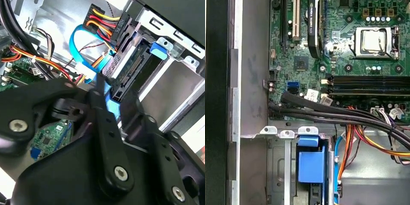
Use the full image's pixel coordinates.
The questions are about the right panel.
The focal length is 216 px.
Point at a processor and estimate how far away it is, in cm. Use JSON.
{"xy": [376, 41], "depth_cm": 31.8}
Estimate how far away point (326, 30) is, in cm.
32.7
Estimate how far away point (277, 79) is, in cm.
32.9
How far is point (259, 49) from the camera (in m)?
0.29
